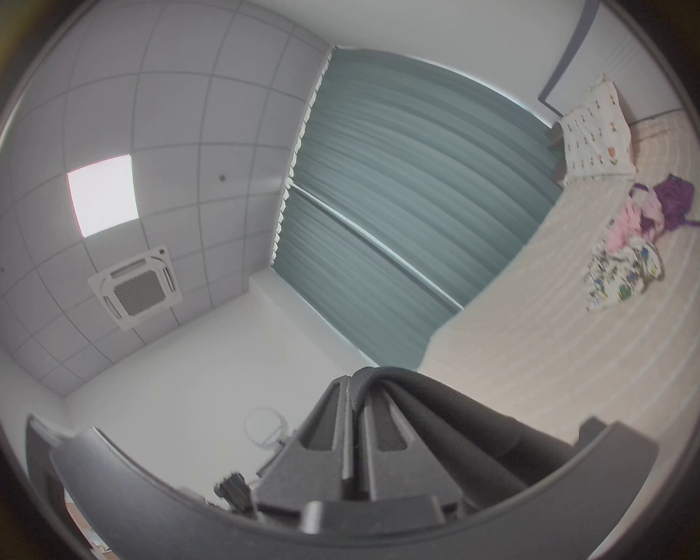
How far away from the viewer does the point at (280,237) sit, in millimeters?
Around 2856 mm
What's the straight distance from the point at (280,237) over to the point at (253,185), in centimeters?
Around 98.7 cm
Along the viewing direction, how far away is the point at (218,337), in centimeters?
Around 239.4 cm
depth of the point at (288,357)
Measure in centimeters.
Around 257.8 cm
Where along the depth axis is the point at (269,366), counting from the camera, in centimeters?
Around 240.3 cm
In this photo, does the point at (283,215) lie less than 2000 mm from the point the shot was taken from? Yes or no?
No
